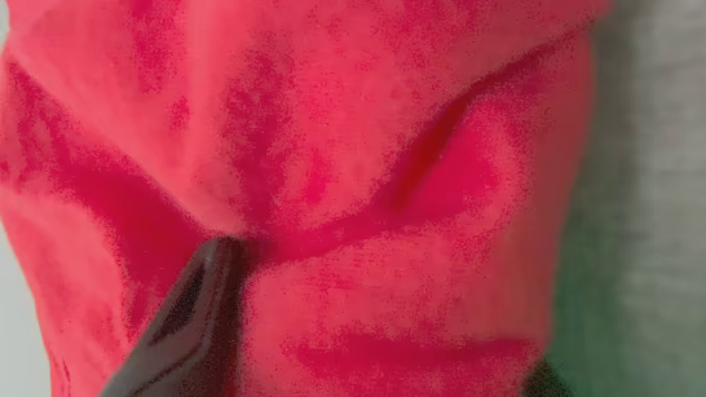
### Looking at this photo, what's the depth of the spot at pixel x=23, y=167?
0.129 m

### Is the spot at pixel x=621, y=89 farther from the camera than the spot at pixel x=109, y=223, or is it the other way around?
the spot at pixel x=109, y=223

### Tell me the distance from the viewpoint to the spot at pixel x=572, y=299.
0.081 m

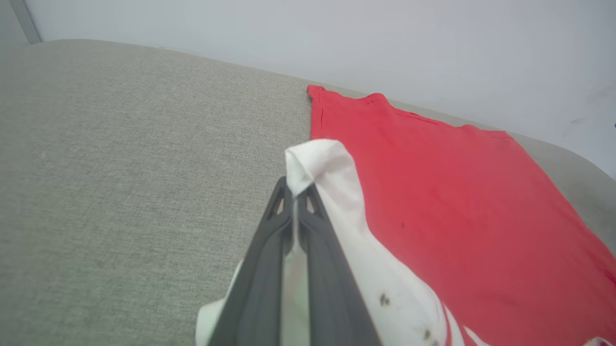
### Looking at this photo, what's the depth of the spot at pixel x=250, y=265?
0.062 m

### Is the spot at pixel x=493, y=311 farther from the camera than the spot at pixel x=331, y=53, or is it the other way around?
the spot at pixel x=331, y=53

### Tell me the distance from the viewpoint to the spot at pixel x=426, y=47.
0.517 m

